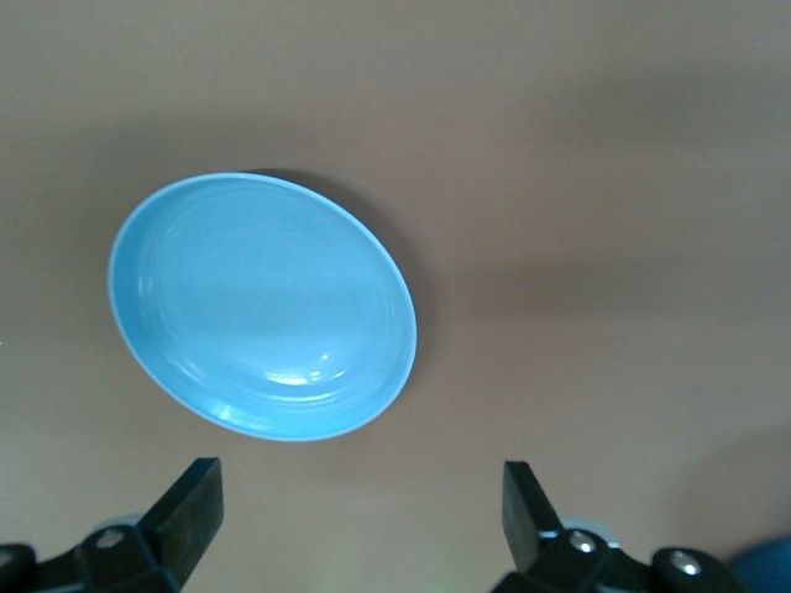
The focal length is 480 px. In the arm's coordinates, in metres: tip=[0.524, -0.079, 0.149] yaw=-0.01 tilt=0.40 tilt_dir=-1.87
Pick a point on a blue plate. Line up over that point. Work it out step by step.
Blue plate: at (262, 305)
Going straight down, the gripper lands at: (405, 288)
Gap right in the image ≈ -0.098 m
Gap up in the image ≈ -0.027 m
Image right, in the arm's axes = (cos(yaw), sin(yaw)) = (cos(-0.01), sin(-0.01)) = (1.000, -0.010)
Image up, in the arm's axes = (-sin(yaw), cos(yaw)) = (0.010, 1.000)
Move = gap right · image right + gap up · image up = -0.098 · (1.000, -0.010) + (-0.027) · (0.010, 1.000) = (-0.098, -0.026) m
Goal = tip + move = (0.524, -0.079) + (-0.098, -0.026) = (0.426, -0.105) m
Distance to move = √((-0.098)² + (-0.026)²) = 0.101 m
Lined up before moving (within 0.02 m)? 0.101 ≥ 0.02, so no
